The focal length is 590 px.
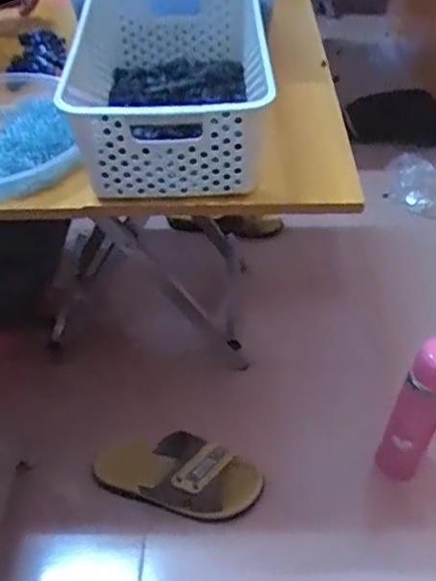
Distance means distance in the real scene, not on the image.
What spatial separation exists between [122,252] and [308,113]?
48.9 centimetres

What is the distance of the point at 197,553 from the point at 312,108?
64.7 centimetres

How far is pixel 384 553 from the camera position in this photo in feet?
2.90

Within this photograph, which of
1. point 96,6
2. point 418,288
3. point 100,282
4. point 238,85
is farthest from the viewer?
point 418,288

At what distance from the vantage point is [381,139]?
55.55 inches

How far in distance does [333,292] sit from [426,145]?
41.5 centimetres

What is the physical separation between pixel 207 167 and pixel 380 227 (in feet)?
2.95

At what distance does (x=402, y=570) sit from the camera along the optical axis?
0.88 meters

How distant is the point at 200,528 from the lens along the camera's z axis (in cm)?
88.5

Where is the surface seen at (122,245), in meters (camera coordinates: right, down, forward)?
(-0.167, -0.079, 1.049)

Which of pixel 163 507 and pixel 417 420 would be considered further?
pixel 163 507

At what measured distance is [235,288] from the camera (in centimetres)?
116.6

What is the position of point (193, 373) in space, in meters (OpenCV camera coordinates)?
(-0.046, 0.157, 1.127)

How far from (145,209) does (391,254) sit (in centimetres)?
84.8

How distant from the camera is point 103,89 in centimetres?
77.2

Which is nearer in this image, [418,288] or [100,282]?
[100,282]

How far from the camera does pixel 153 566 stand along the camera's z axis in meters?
0.87

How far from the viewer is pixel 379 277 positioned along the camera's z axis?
135.5 centimetres

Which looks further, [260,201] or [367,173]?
[367,173]

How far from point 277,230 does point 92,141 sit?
2.529 feet

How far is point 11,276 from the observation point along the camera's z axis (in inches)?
35.69

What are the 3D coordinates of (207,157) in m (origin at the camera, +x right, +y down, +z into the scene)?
(-0.010, -0.126, 0.565)

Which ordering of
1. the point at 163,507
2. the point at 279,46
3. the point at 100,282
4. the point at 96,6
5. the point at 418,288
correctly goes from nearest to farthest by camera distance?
the point at 96,6 < the point at 279,46 < the point at 163,507 < the point at 100,282 < the point at 418,288
